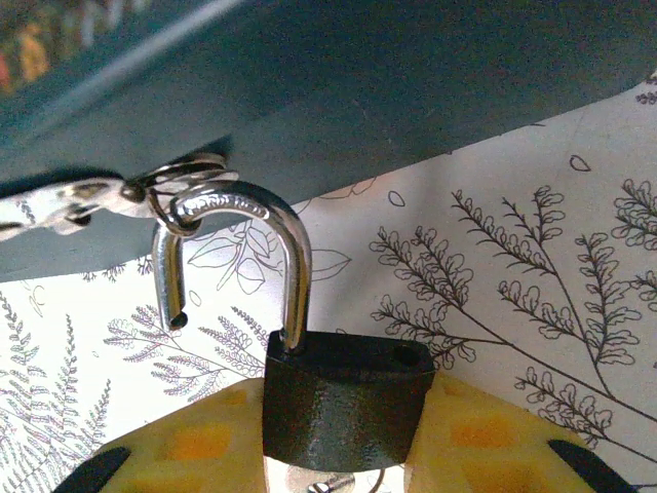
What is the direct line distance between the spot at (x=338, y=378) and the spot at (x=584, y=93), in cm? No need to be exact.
7 centimeters
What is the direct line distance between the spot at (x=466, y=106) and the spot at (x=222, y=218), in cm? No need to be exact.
6 centimeters
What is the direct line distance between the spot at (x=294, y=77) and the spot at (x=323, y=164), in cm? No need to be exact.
3 centimeters
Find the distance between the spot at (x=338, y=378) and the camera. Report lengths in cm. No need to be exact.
8 centimeters
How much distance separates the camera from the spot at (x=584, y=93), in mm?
72 millimeters
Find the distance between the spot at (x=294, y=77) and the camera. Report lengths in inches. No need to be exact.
2 inches
